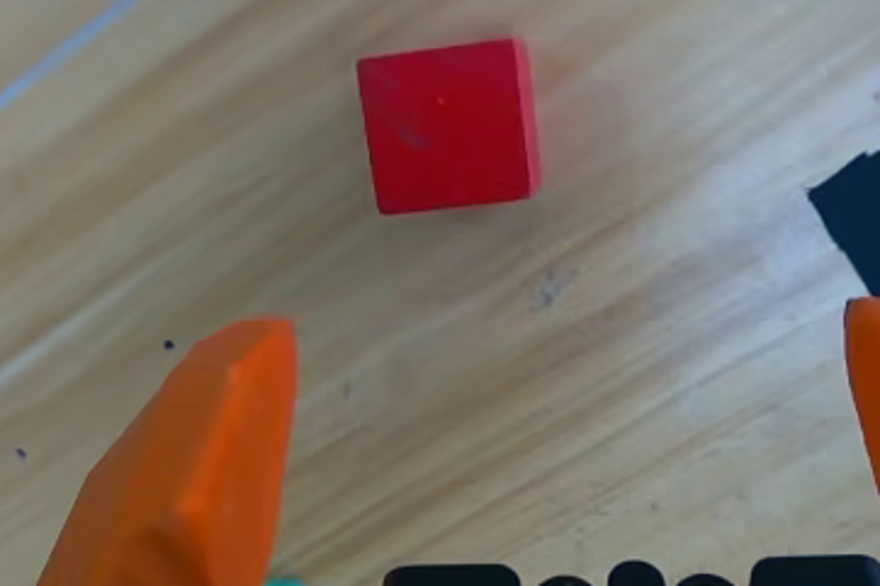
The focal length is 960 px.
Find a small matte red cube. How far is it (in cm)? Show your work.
Position in the image: (448, 110)
Endpoints: (368, 137), (532, 117)
Apparent span = sqrt((532 - 368)^2 + (137 - 117)^2) = 165 px
Physical span: about 4.1 cm
Depth = focal length * physical span / apparent span = 960 * 4.1 / 165 = 23.9 cm
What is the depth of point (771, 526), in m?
0.296
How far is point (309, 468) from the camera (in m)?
0.306
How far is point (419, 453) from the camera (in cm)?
30.2
